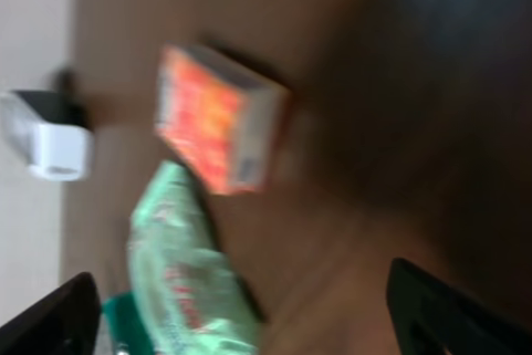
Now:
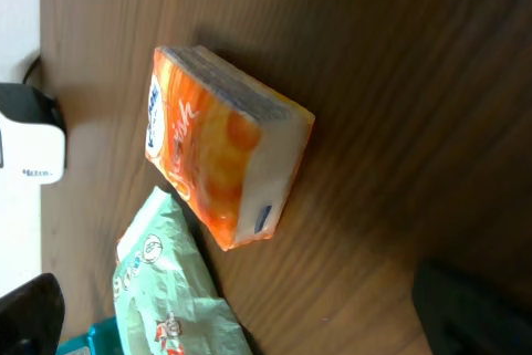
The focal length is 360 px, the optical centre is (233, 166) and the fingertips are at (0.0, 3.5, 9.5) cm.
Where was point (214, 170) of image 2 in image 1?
[211, 130]
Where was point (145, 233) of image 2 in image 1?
[156, 198]
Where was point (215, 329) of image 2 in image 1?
[212, 274]
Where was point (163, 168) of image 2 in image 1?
[172, 137]
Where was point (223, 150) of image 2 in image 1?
[218, 114]
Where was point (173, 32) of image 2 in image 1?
[180, 36]
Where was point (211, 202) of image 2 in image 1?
[210, 156]
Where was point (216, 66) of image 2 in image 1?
[212, 56]
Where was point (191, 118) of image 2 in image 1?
[194, 93]
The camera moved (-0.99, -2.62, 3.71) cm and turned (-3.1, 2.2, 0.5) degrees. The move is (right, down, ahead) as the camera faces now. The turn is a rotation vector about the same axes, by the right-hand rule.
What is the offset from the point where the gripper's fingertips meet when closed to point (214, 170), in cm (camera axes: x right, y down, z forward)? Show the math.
Match in image 1: (211, 130)
Lens distortion: small
Corrected for the turn = (211, 130) rotated by (3.1, -2.2, -0.5) degrees = (196, 110)
Shift in y = 110 - 170 = -60 px
Pixels from centre = 110 - 166 = -56 px
Depth = (focal length * move down - pixels from centre * move ahead) / shift = (360 * (-2.62) - (-56) * 3.71) / (-60) = (-943.2 - (-207.76)) / (-60) = -735.44 / (-60) = 12.3 cm
Right of the camera = (x - centre x) * depth / focal length = (214 - 233) * 12.3 / 360 = -0.6 cm
Down from the camera = (y - centre y) * depth / focal length = (170 - 166) * 12.3 / 360 = 0.1 cm
From the fingertips = (right, down, depth) - fingertips = (-0.6, 0.1, 12.3) - (0.0, 3.5, 9.5) = (-0.6, -3.4, 2.8) cm
If I closed now, would that point be between the fingertips? no
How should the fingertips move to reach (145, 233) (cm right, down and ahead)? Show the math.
Match in image 1: (156, 198)
Lens distortion: small
Corrected for the turn = (156, 198) rotated by (3.1, -2.2, -0.5) degrees = (142, 179)
Shift in y = 179 - 233 = -54 px
Pixels from centre = 179 - 166 = 13 px
Depth = (focal length * move down - pixels from centre * move ahead) / shift = (360 * (-2.62) - 13 * 3.71) / (-54) = (-943.2 - 48.23) / (-54) = -991.43 / (-54) = 18.4 cm
Right of the camera = (x - centre x) * depth / focal length = (145 - 233) * 18.4 / 360 = -4.5 cm
Down from the camera = (y - centre y) * depth / focal length = (233 - 166) * 18.4 / 360 = 3.4 cm
From the fingertips = (right, down, depth) - fingertips = (-4.5, 3.4, 18.4) - (0.0, 3.5, 9.5) = (-4.5, -0.1, 8.9) cm
If I closed now, would that point be between the fingertips? no
